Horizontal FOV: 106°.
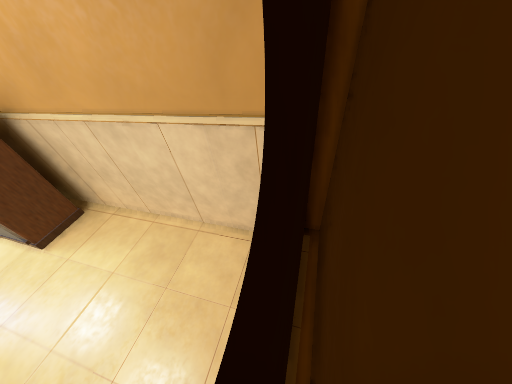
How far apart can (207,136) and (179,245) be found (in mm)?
1006

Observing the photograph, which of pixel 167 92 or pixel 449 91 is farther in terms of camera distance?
pixel 167 92

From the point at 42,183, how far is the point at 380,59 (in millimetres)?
2510

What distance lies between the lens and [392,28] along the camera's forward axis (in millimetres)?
371

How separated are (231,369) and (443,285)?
8.69 inches

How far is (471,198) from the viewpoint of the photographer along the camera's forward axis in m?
0.143

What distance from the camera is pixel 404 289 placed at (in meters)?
0.218

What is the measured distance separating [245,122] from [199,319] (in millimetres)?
1221

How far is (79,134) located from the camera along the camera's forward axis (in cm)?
140.8

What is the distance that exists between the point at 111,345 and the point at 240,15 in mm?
1830

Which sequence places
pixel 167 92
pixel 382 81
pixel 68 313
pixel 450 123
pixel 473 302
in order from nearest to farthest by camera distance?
pixel 473 302 < pixel 450 123 < pixel 382 81 < pixel 167 92 < pixel 68 313

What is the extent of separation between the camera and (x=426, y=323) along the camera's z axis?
0.575 ft

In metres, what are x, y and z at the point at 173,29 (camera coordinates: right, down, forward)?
(-0.335, -0.659, 0.787)

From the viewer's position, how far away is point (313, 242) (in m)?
1.534

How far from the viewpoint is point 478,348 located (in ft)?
0.407

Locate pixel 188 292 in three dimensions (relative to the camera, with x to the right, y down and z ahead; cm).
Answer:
(-47.1, 70.1, 135.5)

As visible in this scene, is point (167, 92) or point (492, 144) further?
point (167, 92)

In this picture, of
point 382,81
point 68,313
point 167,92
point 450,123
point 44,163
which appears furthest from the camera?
point 44,163

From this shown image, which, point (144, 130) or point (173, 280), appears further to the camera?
point (173, 280)

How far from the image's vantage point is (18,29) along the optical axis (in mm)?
972

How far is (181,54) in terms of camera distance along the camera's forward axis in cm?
84.5

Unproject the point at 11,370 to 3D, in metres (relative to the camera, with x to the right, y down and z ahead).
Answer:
(-1.432, 1.046, 1.137)

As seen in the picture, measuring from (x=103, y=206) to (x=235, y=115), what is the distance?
1.989 metres
